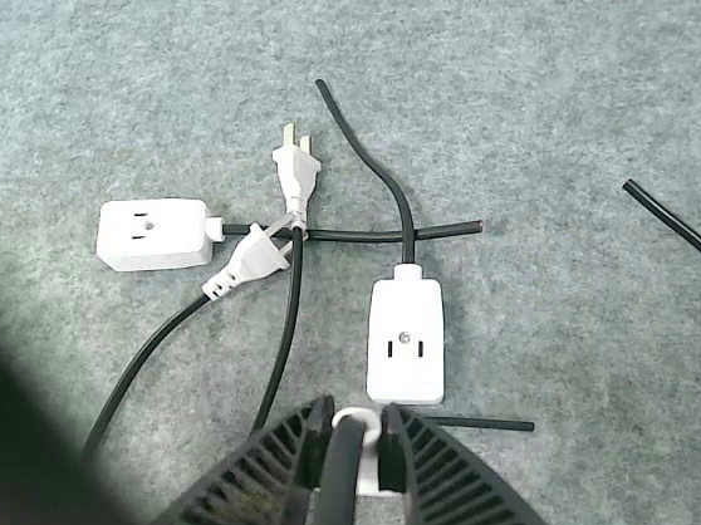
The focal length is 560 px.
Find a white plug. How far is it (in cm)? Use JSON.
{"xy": [297, 166], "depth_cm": 26.4}
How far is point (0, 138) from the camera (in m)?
0.33
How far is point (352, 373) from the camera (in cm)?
24.3
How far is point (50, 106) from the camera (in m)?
0.33
